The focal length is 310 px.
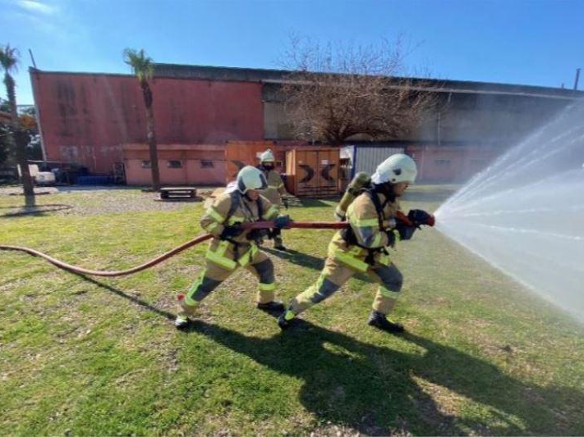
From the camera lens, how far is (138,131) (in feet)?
86.9

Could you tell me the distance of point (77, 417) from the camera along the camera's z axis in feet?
8.18

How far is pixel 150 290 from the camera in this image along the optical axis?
4779 mm

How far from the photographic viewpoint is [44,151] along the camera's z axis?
82.9 ft

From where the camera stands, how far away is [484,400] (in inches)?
106

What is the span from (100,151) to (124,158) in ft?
18.0

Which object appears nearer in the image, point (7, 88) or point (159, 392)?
point (159, 392)

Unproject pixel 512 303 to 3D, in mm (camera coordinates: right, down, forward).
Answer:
(3247, 1253, 4572)

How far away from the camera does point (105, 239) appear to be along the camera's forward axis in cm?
766

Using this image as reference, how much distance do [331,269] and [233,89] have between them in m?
27.5

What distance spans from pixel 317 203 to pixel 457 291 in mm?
9567

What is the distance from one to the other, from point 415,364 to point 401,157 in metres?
2.10

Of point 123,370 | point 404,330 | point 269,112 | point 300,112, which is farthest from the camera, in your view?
point 269,112

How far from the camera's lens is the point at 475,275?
18.8ft

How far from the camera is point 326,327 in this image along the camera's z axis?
3798 mm

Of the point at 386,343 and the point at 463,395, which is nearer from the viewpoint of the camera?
the point at 463,395

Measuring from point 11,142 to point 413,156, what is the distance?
39.7 m

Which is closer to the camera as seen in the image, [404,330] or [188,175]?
[404,330]

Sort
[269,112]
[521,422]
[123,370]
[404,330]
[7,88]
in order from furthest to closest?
[269,112] > [7,88] > [404,330] > [123,370] > [521,422]

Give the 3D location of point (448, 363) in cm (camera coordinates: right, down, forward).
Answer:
(159, 147, 316)

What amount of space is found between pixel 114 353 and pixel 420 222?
11.4 ft

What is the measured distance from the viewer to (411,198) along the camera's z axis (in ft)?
51.4

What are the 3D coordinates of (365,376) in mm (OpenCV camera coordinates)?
(701, 1500, 2955)
